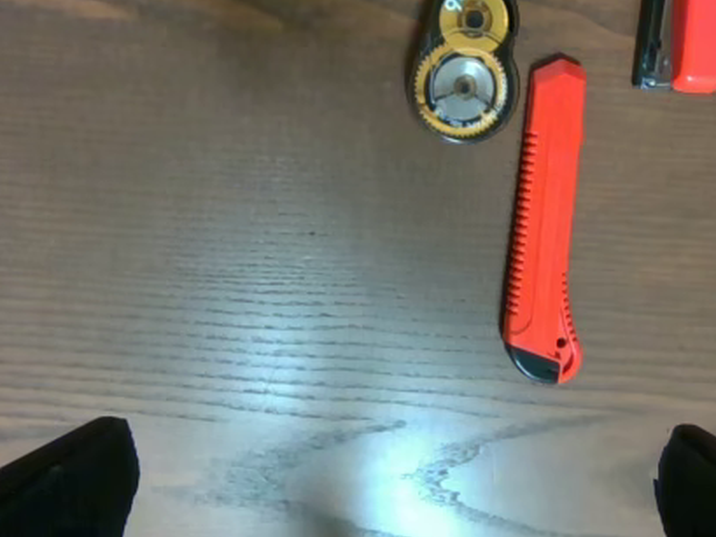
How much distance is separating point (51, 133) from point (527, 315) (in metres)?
0.223

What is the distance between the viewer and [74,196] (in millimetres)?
253

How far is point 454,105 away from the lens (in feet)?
0.786

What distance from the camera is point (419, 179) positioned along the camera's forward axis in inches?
10.13

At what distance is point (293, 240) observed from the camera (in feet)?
0.858

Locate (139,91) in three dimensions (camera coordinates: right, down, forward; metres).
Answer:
(-0.092, -0.075, 0.243)

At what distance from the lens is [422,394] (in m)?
0.283

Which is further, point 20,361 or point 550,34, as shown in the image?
point 20,361

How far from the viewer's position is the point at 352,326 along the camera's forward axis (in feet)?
0.895

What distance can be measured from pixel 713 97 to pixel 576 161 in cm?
7.7

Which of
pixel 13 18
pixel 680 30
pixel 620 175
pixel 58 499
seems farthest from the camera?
pixel 620 175

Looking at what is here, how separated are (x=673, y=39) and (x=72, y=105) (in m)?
0.247

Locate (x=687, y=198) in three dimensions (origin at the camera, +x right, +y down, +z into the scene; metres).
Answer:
(0.160, -0.034, 0.265)

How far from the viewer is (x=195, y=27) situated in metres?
0.238

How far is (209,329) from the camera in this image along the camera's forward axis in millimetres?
270

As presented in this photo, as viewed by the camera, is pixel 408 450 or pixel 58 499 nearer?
pixel 58 499

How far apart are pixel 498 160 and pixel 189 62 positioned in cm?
14.1

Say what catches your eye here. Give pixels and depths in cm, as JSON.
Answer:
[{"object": "black-and-gold tape dispenser", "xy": [463, 83], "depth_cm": 23.6}, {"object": "red utility knife", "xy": [545, 251], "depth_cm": 25.4}, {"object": "red stapler", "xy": [694, 16], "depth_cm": 20.6}]
